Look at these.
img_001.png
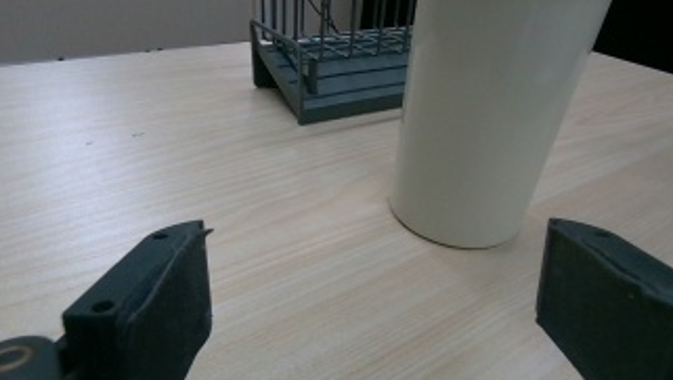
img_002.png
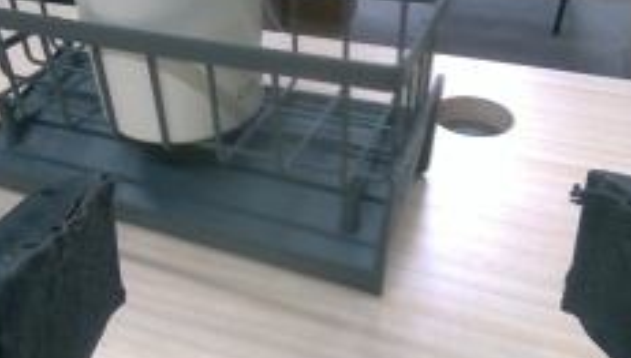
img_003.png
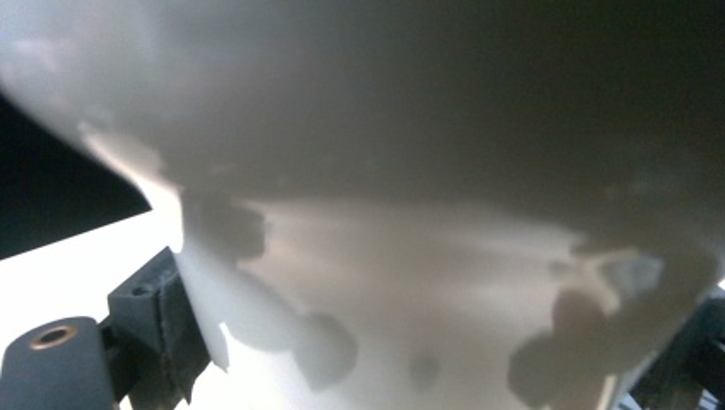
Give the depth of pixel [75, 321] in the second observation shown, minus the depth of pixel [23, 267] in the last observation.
-23.3 centimetres

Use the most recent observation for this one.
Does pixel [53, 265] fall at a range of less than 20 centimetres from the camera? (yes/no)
no

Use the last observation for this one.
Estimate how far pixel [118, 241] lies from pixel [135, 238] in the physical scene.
approx. 1.5 centimetres

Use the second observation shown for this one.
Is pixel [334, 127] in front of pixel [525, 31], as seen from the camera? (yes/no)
yes

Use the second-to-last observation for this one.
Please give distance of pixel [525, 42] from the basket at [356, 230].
approx. 201.6 centimetres

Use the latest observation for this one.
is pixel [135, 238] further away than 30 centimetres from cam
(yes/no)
yes

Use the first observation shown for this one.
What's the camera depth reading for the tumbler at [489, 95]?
approx. 20.2 centimetres

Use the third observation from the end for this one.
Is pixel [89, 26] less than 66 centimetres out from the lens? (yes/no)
no

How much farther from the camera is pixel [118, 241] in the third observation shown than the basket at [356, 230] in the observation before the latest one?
8.9 centimetres

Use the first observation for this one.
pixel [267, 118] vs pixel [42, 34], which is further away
pixel [42, 34]

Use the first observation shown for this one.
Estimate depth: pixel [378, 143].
approx. 34.9 centimetres

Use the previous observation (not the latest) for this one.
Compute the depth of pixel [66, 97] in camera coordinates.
approx. 33.1 centimetres

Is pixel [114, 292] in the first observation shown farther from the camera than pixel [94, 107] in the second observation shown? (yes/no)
no

